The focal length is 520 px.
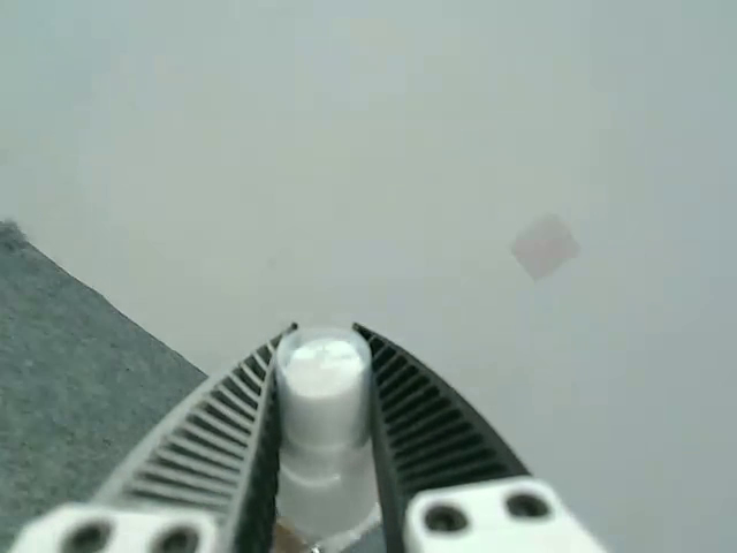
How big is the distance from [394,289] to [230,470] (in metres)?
0.464

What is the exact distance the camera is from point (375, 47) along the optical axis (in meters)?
0.477

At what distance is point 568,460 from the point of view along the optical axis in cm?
59.4

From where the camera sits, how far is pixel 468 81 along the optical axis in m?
0.484

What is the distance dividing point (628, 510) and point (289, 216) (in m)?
0.516

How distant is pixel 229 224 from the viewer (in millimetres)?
528

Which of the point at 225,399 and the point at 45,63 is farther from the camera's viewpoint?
the point at 45,63

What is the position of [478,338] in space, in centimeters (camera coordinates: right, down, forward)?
(12.1, 6.3, 56.0)

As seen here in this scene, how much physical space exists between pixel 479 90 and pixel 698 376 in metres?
0.382

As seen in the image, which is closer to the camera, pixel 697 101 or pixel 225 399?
pixel 225 399

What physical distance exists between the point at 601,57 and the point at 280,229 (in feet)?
1.108

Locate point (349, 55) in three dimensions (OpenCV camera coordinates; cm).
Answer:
(-1.5, -20.5, 47.8)

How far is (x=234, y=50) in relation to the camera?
0.472m

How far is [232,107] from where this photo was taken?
1.605ft

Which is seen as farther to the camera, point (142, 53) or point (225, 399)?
point (142, 53)

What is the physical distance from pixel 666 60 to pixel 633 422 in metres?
0.372

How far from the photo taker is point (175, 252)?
542 millimetres

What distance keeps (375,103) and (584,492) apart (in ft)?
1.623

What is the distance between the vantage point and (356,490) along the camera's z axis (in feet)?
0.416

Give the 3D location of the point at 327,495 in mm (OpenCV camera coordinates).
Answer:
(-9, 52, 126)

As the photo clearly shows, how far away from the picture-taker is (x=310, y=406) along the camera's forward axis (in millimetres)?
111
